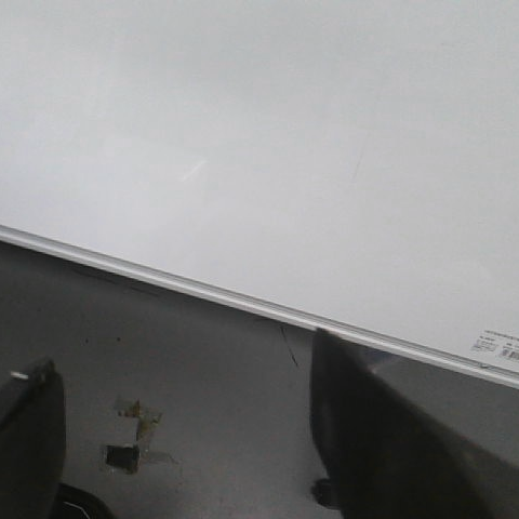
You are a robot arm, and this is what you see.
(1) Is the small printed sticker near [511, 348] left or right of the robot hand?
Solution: It's right for the small printed sticker near [511, 348].
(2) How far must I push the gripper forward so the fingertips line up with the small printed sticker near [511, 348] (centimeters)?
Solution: Looks like 30.1 centimeters.
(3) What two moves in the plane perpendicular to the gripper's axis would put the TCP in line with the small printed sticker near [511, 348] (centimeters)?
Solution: Move the gripper 27.6 centimeters right and 17.0 centimeters down.
